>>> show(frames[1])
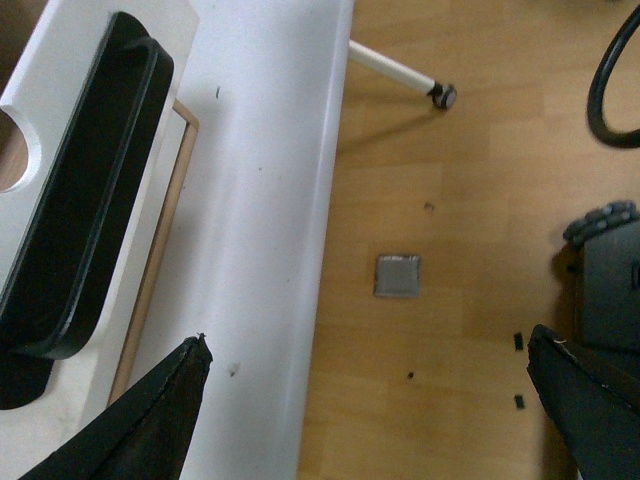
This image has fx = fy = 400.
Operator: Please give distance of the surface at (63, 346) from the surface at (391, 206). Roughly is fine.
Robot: 1034 mm
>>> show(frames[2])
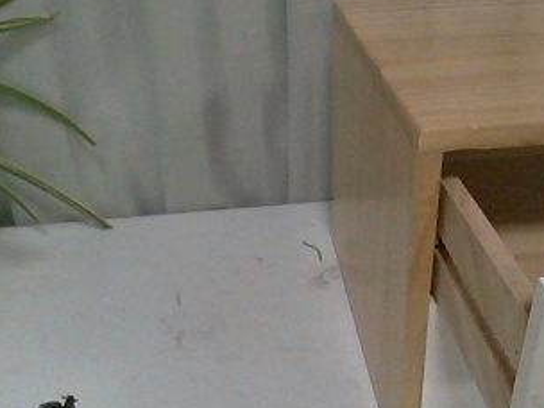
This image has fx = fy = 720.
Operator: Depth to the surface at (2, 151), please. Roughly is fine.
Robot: 630 mm
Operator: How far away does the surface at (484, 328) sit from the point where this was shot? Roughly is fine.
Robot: 287 mm
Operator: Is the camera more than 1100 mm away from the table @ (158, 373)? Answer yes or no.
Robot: no
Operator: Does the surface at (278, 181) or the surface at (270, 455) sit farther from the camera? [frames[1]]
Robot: the surface at (278, 181)
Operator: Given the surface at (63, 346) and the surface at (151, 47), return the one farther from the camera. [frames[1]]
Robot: the surface at (151, 47)
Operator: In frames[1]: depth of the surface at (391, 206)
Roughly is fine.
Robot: 1134 mm
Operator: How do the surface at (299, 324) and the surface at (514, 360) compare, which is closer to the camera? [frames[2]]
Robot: the surface at (514, 360)
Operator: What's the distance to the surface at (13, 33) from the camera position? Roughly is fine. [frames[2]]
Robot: 584 mm
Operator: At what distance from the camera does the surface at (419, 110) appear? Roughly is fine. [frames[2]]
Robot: 332 mm
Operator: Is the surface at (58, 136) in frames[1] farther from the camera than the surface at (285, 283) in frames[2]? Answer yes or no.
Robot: no
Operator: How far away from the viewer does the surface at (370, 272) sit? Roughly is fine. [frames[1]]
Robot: 1090 mm
